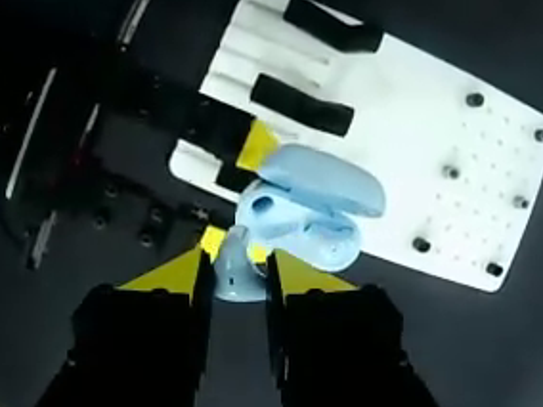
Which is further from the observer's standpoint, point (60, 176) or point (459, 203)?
point (459, 203)

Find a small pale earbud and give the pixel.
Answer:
(236, 270)

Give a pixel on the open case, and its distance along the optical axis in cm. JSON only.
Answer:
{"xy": [308, 203], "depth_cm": 14.7}

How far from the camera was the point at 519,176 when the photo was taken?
0.990 ft

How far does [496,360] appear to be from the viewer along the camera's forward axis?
13.24 inches

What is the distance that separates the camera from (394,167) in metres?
0.294

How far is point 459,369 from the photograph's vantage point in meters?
0.335

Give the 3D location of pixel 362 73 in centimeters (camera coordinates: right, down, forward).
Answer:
(6.8, -9.3, 28.2)

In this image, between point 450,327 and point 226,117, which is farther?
point 450,327

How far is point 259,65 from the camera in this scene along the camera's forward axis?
0.278 meters

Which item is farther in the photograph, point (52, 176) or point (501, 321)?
point (501, 321)

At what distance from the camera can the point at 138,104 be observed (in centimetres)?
14.5

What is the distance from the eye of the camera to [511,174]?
0.988 feet

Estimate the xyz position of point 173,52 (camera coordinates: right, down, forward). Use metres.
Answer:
(-0.074, -0.110, 0.279)

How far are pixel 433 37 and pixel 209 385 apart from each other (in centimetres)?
34.2

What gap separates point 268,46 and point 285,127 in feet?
0.196

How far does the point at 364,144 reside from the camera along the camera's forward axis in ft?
0.952

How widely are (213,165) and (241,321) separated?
0.418 feet

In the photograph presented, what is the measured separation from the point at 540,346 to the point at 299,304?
381mm
